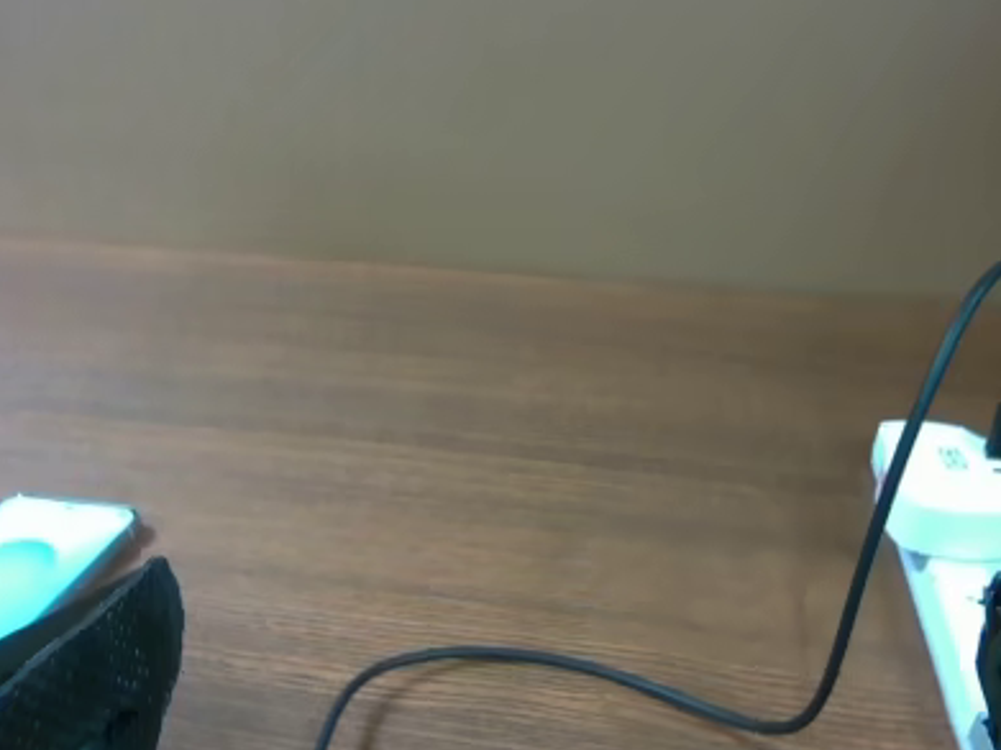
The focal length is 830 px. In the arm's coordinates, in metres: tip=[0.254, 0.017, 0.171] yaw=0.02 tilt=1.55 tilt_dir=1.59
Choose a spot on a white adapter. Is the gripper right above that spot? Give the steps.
White adapter: at (981, 508)
Going straight down, the gripper lands: below the picture
Gap right in the picture: about 0.159 m
Gap up in the picture: about 0.187 m
Picture right, in the arm's axes = (cos(yaw), sin(yaw)) = (cos(0.02), sin(0.02)) = (1.000, 0.020)
Picture up, in the arm's axes = (-sin(yaw), cos(yaw)) = (-0.020, 1.000)
Move = gap right * picture right + gap up * picture up = 0.159 * (1.000, 0.020) + 0.187 * (-0.020, 1.000) = (0.155, 0.190) m
Target = tip + move = (0.254, 0.017) + (0.155, 0.190) = (0.409, 0.207) m
Distance to move = sqrt(0.155^2 + 0.190^2) = 0.245 m
Lined up (within 0.02 m)? 0.245 >= 0.02, so no
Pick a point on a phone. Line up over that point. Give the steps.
Phone: at (37, 546)
Going straight down, the gripper lands: below the picture
Gap right in the picture: about -0.225 m
Gap up in the picture: about 0.197 m
Picture right, in the arm's axes = (cos(yaw), sin(yaw)) = (cos(0.02), sin(0.02)) = (1.000, 0.020)
Picture up, in the arm's axes = (-sin(yaw), cos(yaw)) = (-0.020, 1.000)
Move = gap right * picture right + gap up * picture up = -0.225 * (1.000, 0.020) + 0.197 * (-0.020, 1.000) = (-0.229, 0.193) m
Target = tip + move = (0.254, 0.017) + (-0.229, 0.193) = (0.025, 0.210) m
Distance to move = sqrt((-0.229)^2 + 0.193^2) = 0.299 m
Lined up before the move (within 0.02 m)? 0.299 >= 0.02, so no
